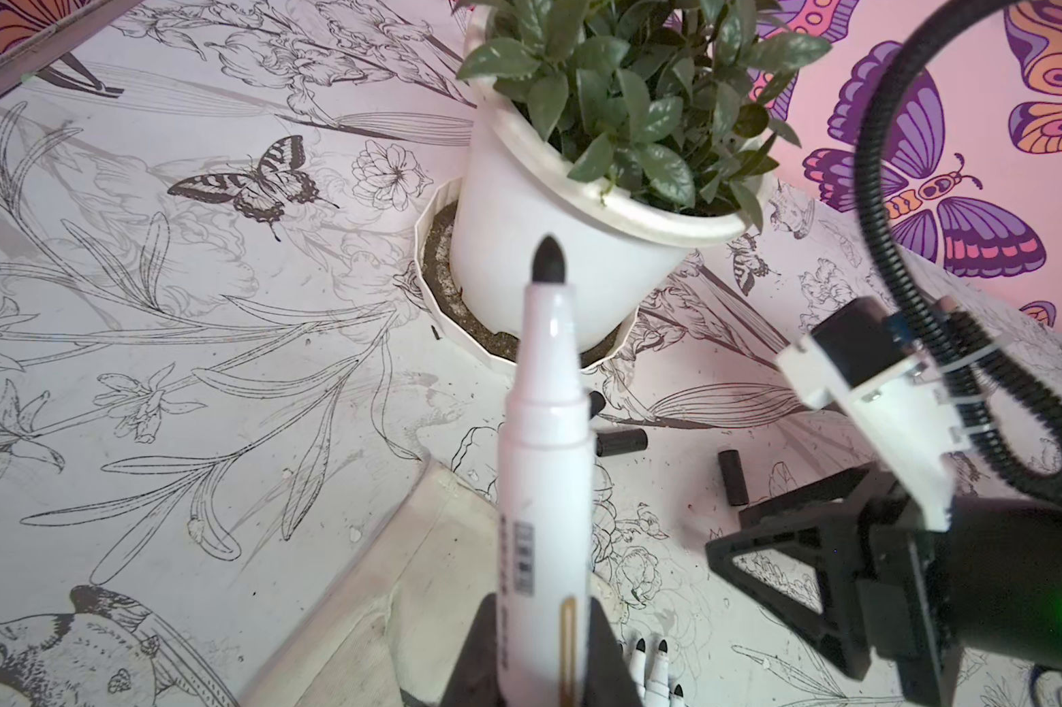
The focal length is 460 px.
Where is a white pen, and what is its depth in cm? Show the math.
Pixel: (548, 443)
Edges: (499, 506), (591, 508)
Apparent size = √((591 − 499)² + (508 − 506)²) = 92 px
True size ≈ 1.2 cm
Depth = focal length × true size / apparent size = 460 × 1.2 / 92 = 6.0 cm
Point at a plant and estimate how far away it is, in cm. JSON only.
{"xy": [567, 66], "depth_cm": 17.0}
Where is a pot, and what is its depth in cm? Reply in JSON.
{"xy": [626, 241], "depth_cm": 20.9}
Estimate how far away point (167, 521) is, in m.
0.20
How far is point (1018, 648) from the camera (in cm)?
16.7
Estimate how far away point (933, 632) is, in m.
0.17
